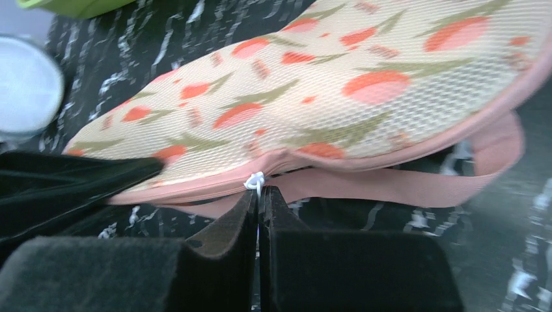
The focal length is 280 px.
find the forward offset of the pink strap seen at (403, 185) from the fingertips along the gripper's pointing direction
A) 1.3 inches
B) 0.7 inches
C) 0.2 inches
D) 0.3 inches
A)
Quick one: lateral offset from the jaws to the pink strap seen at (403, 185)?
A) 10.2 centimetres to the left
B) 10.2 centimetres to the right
B)
